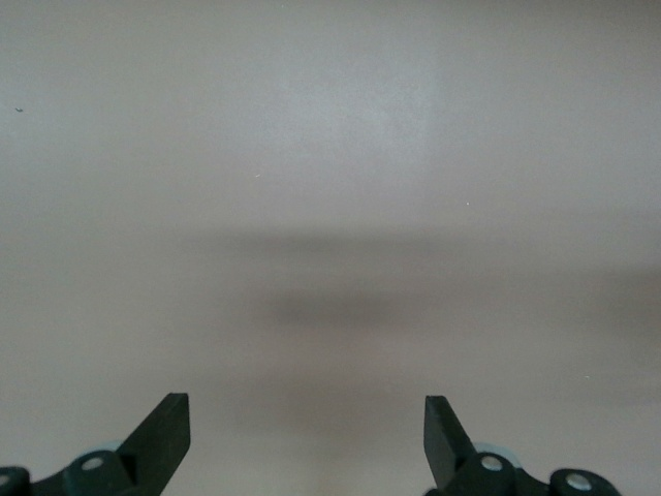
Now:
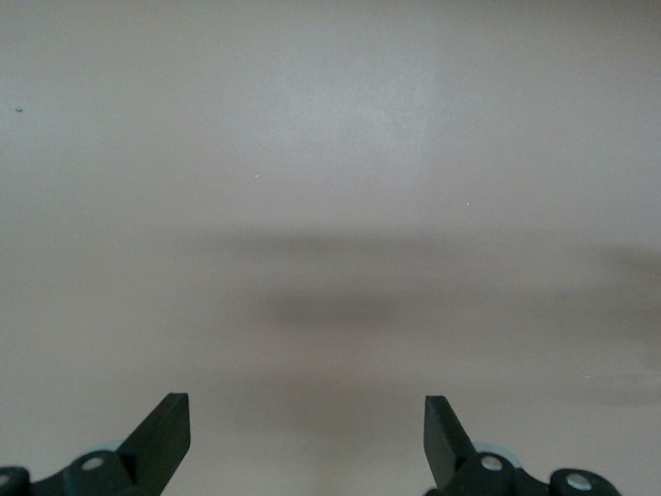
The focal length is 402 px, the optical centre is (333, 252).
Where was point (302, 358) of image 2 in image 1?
[302, 357]
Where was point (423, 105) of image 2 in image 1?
[424, 105]
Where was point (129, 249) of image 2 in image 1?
[130, 249]
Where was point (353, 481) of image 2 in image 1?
[354, 481]
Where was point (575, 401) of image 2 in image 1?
[575, 401]
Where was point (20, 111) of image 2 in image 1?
[20, 110]
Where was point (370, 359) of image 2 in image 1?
[370, 358]
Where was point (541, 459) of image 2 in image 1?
[541, 459]
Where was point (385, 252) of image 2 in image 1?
[386, 252]
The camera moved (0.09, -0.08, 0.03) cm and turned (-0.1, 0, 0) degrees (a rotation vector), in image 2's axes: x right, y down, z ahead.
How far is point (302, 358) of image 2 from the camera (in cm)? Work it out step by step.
In image 1: (302, 357)
Lens distortion: small
Corrected for the turn = (302, 357) rotated by (0.1, 0, 0) degrees = (302, 356)
Parallax in y = 356 - 358 = -2 px, too small to triangulate
Depth ~ 57.3 cm
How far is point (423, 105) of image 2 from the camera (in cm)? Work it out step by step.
In image 1: (424, 105)
Lens distortion: small
Corrected for the turn = (424, 105) rotated by (0.1, 0, 0) degrees = (424, 104)
Parallax in x = 424 - 423 = 1 px, too small to triangulate
Depth ~ 49.4 cm
